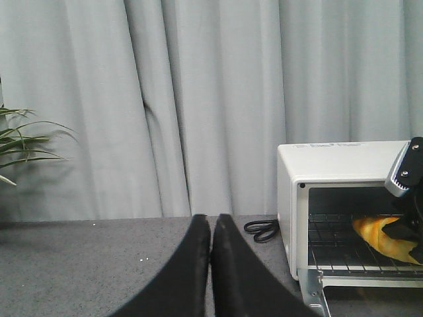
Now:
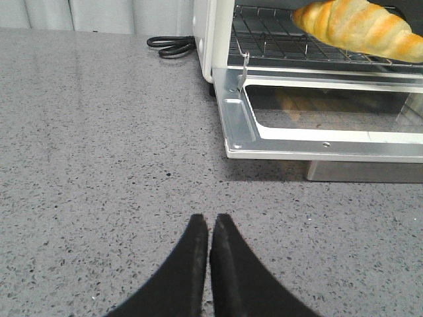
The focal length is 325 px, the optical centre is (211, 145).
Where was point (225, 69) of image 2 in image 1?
[306, 270]
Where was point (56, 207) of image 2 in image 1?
out of view
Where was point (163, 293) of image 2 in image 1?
on the gripper
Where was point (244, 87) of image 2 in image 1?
[323, 289]
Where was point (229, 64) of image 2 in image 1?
[309, 264]
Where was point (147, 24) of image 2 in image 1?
[241, 205]
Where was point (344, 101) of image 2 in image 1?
[407, 288]
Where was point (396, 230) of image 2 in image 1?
out of view
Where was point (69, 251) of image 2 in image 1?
out of view
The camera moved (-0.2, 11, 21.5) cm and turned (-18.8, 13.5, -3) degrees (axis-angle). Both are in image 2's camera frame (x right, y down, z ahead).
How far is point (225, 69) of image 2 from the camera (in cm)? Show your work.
In image 1: (306, 270)
Lens distortion: small
Without the rotation = (306, 270) rotated by (18.8, -13.5, 3) degrees = (219, 157)
Parallax in y = 157 − 69 = 88 px
Pixels from centre = 157 − 145 = 12 px
Depth = (focal length × move down − pixels from centre × move ahead) ÷ parallax = (325 × 11 − 12 × 21.5) ÷ 88 = (3575 − 258) ÷ 88 = 3317 ÷ 88 = 37.7 cm
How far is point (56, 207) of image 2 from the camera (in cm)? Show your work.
In image 1: out of view, so can't triangulate
Depth ≈ 24.0 cm
